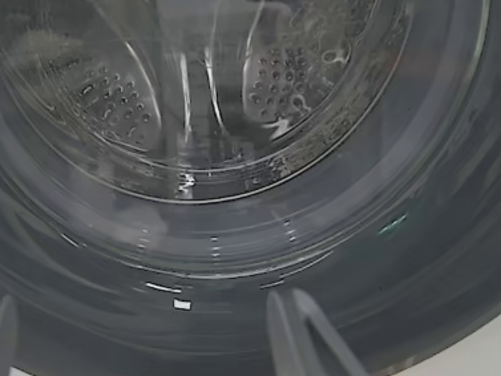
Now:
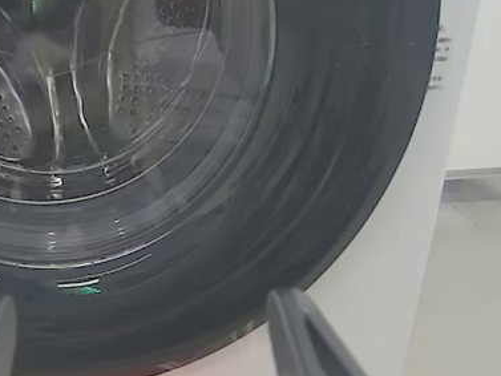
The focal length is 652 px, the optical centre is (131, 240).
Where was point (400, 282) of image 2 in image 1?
out of view
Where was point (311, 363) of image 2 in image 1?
on the gripper
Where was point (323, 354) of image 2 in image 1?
on the gripper
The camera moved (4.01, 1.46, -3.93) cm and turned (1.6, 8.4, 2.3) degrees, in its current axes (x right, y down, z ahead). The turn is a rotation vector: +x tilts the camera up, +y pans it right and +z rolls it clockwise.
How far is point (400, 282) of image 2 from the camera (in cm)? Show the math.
Same point in image 1: out of view, so can't triangulate
Estimated depth ≈ 53.8 cm
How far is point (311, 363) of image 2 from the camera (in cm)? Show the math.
Same point in image 1: it moves with the camera, so can't triangulate
Estimated depth ≈ 8.7 cm
